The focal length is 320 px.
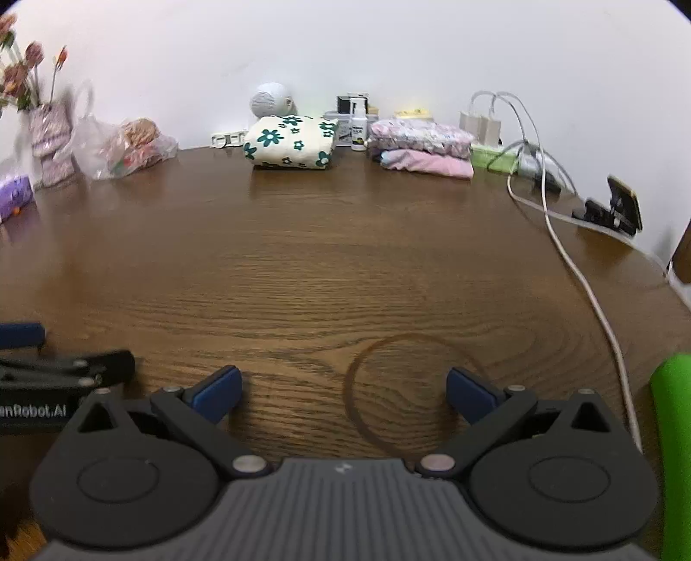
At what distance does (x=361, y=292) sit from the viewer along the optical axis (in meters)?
0.22

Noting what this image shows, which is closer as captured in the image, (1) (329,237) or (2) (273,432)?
(2) (273,432)

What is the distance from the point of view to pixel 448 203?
352 mm

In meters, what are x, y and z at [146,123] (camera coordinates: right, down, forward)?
(-0.440, -0.371, 0.534)

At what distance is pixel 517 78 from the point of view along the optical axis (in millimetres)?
511

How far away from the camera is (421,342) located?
7.33 inches

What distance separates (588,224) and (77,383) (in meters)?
0.52

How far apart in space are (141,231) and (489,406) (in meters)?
0.36

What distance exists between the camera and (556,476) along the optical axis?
0.04m

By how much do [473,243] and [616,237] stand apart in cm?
25.5

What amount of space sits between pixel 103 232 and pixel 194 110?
0.47 metres

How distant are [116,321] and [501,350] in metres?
0.26

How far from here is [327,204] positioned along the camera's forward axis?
0.34 meters

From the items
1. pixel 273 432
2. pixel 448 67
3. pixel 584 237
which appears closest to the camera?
pixel 273 432

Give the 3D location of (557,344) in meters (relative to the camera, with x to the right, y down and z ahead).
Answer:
(0.140, 0.034, 0.182)

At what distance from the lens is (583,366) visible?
0.17m

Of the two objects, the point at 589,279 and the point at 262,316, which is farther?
the point at 589,279

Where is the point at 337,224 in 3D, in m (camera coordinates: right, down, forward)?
(-0.010, -0.066, 0.303)

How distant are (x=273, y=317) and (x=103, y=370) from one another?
0.358ft

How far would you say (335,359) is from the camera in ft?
0.58

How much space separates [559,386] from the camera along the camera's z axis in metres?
0.16

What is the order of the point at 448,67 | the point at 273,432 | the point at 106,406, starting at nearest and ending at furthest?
1. the point at 106,406
2. the point at 273,432
3. the point at 448,67

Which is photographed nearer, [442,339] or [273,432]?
[273,432]
